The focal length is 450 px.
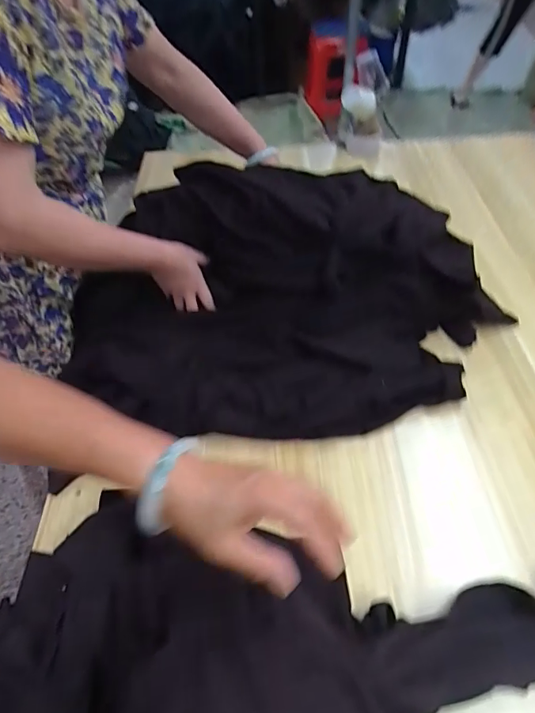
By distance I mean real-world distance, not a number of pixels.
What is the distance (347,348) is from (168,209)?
1.280 feet

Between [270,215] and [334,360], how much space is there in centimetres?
22.1

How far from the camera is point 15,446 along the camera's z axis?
1.074ft

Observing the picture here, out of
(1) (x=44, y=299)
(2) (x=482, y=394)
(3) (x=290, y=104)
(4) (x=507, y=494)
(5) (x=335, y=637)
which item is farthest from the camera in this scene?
(3) (x=290, y=104)

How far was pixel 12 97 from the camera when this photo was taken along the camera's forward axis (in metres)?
0.432

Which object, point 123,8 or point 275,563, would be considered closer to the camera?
point 275,563

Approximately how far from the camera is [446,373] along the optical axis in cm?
62.6

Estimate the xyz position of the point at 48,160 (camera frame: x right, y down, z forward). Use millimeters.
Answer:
(-265, -238, 546)

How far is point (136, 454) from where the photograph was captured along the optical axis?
0.332m

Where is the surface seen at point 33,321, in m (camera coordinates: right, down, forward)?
(-0.358, -0.054, 0.690)

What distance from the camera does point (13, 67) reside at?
17.07 inches

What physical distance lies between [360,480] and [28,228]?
1.553 ft

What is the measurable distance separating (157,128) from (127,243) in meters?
2.279

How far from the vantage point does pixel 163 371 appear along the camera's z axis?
24.61 inches

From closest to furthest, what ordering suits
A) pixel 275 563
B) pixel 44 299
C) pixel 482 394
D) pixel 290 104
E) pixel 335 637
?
pixel 275 563 → pixel 335 637 → pixel 482 394 → pixel 44 299 → pixel 290 104

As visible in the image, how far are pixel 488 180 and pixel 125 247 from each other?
29.77 inches

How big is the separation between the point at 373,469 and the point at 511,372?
257 mm

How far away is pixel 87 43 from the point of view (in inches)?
22.08

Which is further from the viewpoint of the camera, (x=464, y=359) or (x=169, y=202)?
(x=169, y=202)

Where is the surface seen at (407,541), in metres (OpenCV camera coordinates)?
(0.162, 0.215, 0.522)

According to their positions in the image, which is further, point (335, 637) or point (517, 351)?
point (517, 351)

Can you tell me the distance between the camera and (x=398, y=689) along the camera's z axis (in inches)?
15.18

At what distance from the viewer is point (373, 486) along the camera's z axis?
560 millimetres
